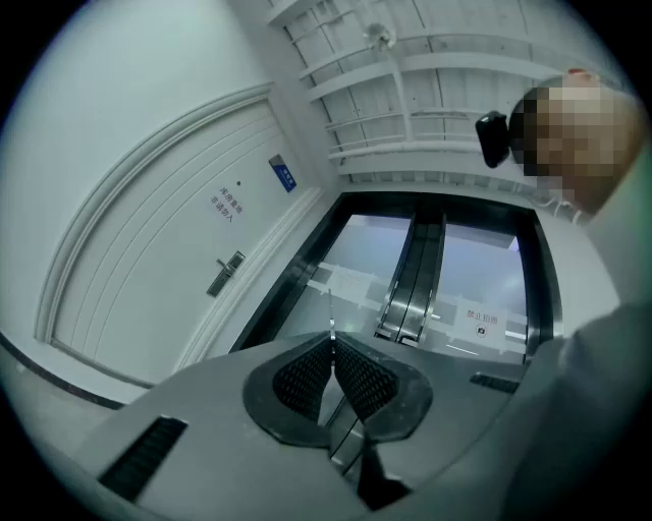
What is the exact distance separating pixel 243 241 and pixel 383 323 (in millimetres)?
988

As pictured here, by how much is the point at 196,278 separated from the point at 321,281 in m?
0.833

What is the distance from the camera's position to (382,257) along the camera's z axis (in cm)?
109.0

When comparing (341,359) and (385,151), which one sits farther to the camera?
(385,151)

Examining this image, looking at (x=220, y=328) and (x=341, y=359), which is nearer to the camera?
(x=341, y=359)

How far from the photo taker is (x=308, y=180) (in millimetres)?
1223

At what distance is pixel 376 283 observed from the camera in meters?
0.985

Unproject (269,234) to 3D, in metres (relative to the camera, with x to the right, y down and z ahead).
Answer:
(-0.411, -0.177, 1.052)

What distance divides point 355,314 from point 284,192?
0.994 m

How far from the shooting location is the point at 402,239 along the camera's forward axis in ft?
3.711

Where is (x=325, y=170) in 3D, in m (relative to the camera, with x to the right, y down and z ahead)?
(-0.015, -0.842, 1.336)

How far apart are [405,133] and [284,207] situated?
1084mm

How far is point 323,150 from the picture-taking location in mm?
1243

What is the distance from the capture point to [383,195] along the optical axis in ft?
4.586

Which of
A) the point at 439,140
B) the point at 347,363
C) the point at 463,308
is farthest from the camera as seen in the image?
the point at 439,140

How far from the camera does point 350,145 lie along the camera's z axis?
1277 millimetres

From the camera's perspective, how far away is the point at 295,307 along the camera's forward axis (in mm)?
1104

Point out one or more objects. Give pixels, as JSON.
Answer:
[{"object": "thin key", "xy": [332, 323]}]
